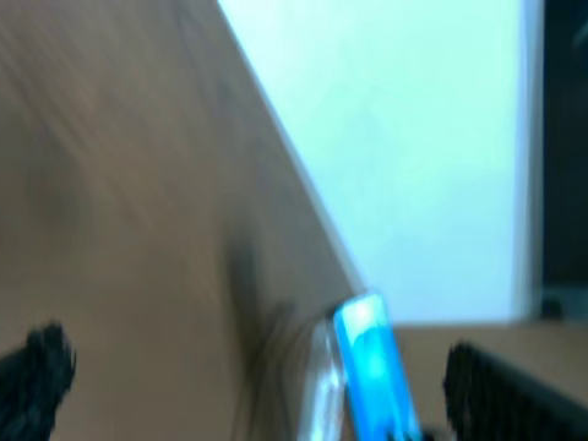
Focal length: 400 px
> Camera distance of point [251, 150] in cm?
57.8
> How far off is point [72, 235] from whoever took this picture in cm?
28.5
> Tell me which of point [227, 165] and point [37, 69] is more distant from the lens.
point [227, 165]
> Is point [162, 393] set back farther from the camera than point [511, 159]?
no
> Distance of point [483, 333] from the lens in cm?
105.2
